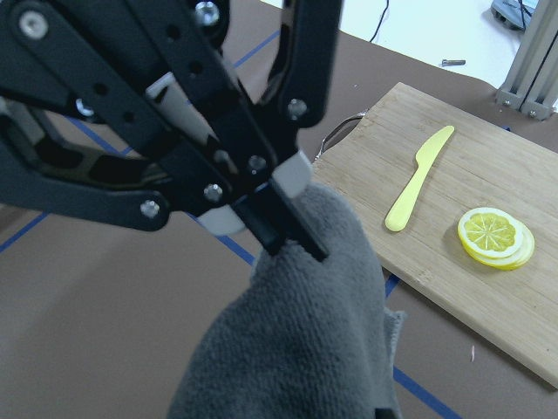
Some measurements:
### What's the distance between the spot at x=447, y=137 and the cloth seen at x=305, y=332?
422 mm

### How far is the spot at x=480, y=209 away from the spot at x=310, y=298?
330 mm

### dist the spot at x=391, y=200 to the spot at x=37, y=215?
454 mm

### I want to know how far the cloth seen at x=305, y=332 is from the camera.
153 mm

